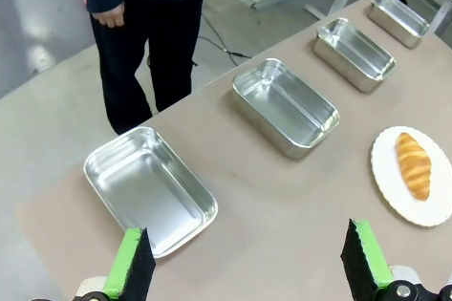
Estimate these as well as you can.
physical length of the tray located at 139,179 = 183mm.
the tray located at 139,179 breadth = 127mm.
the tray located at 139,179 camera distance = 524mm.
3D dist the tray located at 139,179 to the white scalloped plate located at 433,212 = 542mm.
